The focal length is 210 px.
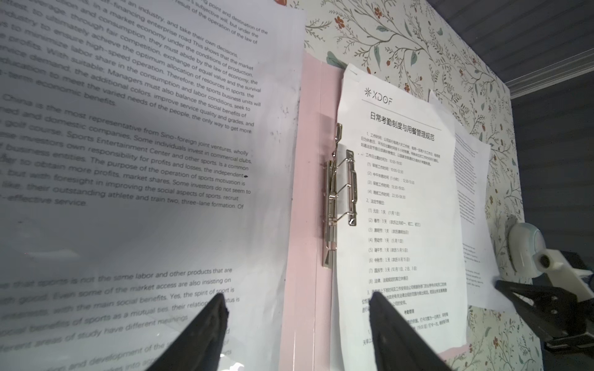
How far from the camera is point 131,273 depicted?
0.121 metres

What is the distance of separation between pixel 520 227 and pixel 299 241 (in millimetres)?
563

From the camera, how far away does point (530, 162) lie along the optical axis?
1.928 feet

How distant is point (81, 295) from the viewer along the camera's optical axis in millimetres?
110

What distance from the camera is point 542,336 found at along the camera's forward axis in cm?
30.7

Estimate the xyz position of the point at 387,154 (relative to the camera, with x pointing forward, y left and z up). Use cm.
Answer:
(25.9, -11.3, 3.6)

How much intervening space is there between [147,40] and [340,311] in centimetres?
24.9

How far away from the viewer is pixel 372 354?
0.207 metres

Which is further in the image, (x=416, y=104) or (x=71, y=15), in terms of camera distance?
(x=416, y=104)

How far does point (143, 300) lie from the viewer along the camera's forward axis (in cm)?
12.3

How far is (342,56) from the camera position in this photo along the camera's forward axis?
0.795 ft

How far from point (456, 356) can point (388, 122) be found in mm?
325

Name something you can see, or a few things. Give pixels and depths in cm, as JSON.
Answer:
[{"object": "clip", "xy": [340, 192], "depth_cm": 19.8}]

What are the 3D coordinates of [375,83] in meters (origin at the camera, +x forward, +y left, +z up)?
(0.262, -0.099, 0.120)

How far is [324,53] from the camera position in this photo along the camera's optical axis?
22.6cm

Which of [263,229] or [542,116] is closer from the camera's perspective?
[263,229]

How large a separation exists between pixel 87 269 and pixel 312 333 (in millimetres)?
161

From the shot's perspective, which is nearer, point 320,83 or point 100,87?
point 100,87
